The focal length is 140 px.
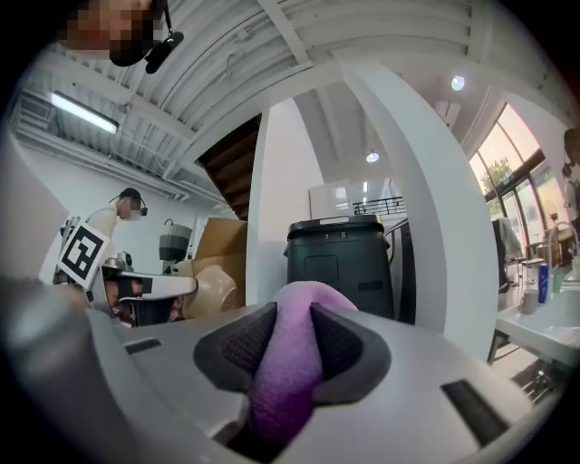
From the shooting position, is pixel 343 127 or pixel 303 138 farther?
pixel 343 127

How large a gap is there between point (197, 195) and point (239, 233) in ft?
9.288

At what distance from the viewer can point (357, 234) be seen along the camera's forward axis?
606 mm

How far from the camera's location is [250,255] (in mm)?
786

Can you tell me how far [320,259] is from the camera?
62.8 centimetres

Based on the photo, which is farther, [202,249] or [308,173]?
[308,173]

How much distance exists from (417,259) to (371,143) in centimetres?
495.0

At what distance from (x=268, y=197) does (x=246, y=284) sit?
1.937ft

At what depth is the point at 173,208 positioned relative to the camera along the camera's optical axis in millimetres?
2476

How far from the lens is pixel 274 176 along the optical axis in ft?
3.389

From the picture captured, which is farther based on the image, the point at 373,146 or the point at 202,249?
the point at 373,146

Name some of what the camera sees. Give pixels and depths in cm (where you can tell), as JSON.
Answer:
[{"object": "bowl", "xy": [210, 288]}, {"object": "cloth", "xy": [294, 358]}, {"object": "dark bin", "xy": [343, 263], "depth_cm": 59.3}]

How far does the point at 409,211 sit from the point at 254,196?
2.803 ft

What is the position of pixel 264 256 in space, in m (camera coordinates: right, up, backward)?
(-0.167, -0.122, -0.817)

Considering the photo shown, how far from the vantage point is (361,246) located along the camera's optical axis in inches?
23.30

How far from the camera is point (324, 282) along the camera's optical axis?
0.599 metres

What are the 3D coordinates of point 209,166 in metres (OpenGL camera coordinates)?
(-1.346, 1.147, -1.917)

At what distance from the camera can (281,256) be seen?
99.4 centimetres
